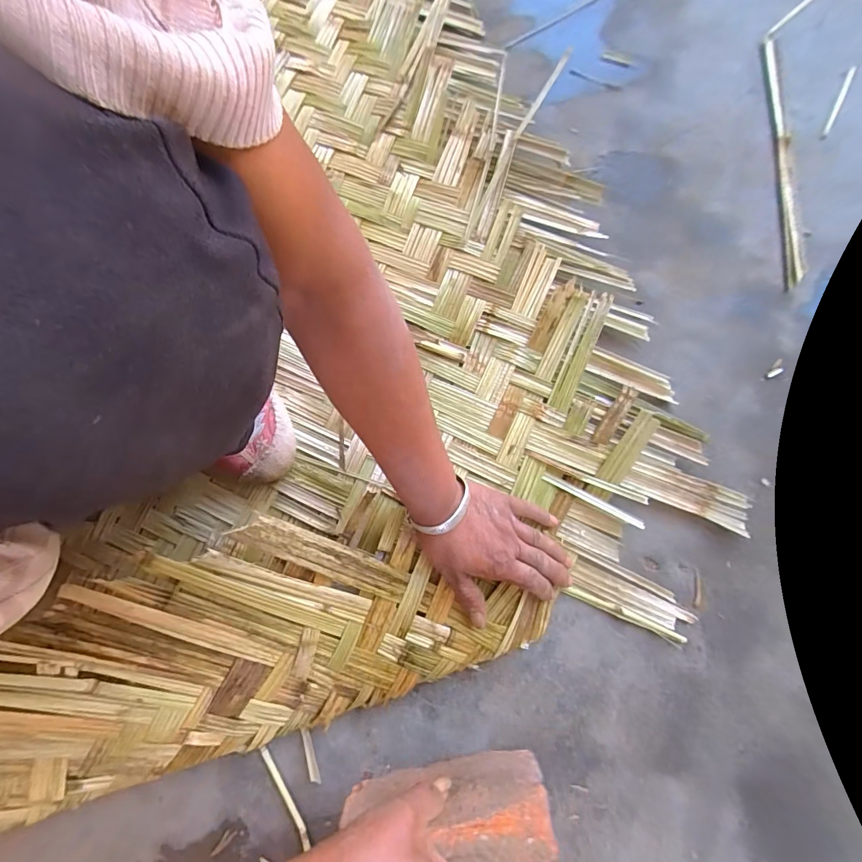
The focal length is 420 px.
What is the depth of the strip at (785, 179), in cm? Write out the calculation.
Edges: (770, 37), (794, 288)
True size ≈ 28.9 cm
Apparent size = √((794 - 770)² + (288 - 37)²) = 252 px
Distance from the camera = focal length · true size / apparent size = 420 · 28.9 / 252 = 48.2 cm
